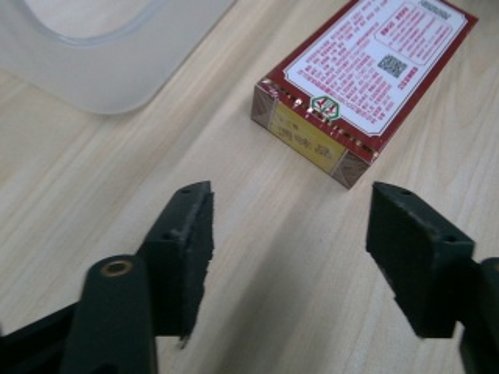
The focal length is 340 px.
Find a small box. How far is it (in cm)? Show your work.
Position in the image: (336, 97)
Edge pixels: (315, 33), (413, 104)
Size in pixels = √((413 − 315)² + (104 − 33)²) = 121 px
Real size ≈ 5.5 cm
Depth = focal length × real size ÷ size in pixels = 340 × 5.5 ÷ 121 = 15.5 cm
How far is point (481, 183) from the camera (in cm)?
16.1
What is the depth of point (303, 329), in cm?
12.6
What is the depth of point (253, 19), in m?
0.192
